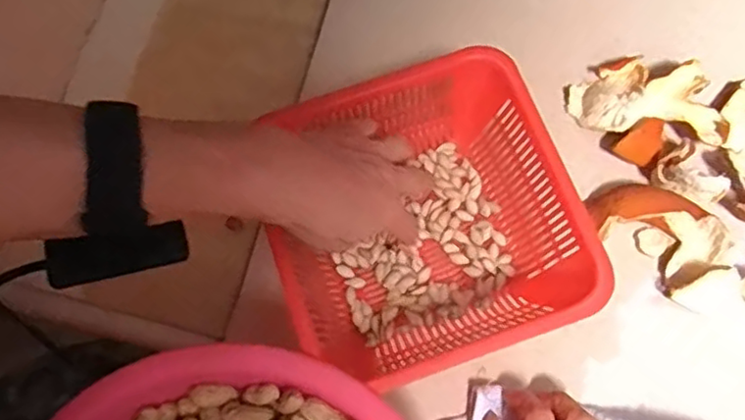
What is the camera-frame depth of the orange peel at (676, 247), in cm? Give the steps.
Opposite edges: (605, 187), (744, 312)
Physical size across the view ≈ 13.2 cm
Size in the image = √((744 - 605)² + (312 - 187)²) = 187 px
Focal length ≈ 630 px
Distance from the camera = focal length · physical size / size in the image = 630 · 13.2 / 187 = 44.5 cm
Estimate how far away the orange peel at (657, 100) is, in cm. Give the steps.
Opposite edges: (566, 111), (718, 111)
Physical size across the view ≈ 11.5 cm
Size in the image = 718 - 566 = 152 px
Distance from the camera = focal length · physical size / size in the image = 630 · 11.5 / 152 = 47.7 cm
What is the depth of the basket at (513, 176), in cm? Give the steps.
Opposite edges: (277, 268), (567, 171)
Physical size across the view ≈ 20.4 cm
Size in the image = √((567 - 277)² + (268 - 171)²) = 306 px
Distance from the camera = focal length · physical size / size in the image = 630 · 20.4 / 306 = 42.0 cm
